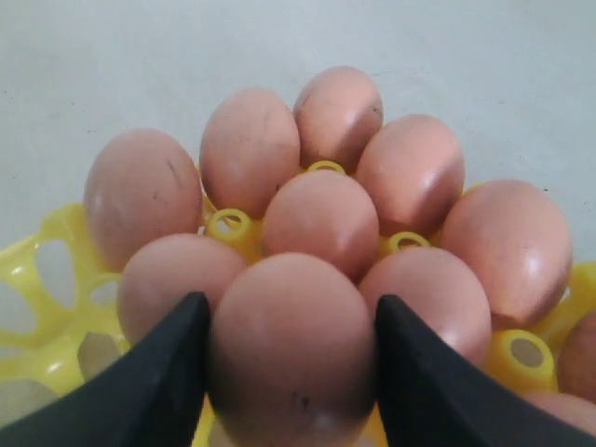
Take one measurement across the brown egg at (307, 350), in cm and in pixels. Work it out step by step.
Physical span ≈ 3.6 cm
Edge pixels: (209, 350), (374, 350)
Span in pixels = 374 − 209 = 165 px
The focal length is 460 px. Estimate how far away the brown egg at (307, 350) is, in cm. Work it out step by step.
Distance = focal length × physical span ÷ span in pixels = 460 × 3.6 ÷ 165 = 10.0 cm
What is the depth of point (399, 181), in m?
0.17
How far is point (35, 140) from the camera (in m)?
0.28
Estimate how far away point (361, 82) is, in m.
0.20
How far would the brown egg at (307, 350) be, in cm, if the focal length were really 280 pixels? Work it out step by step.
Distance = focal length × physical span ÷ span in pixels = 280 × 3.6 ÷ 165 = 6.1 cm
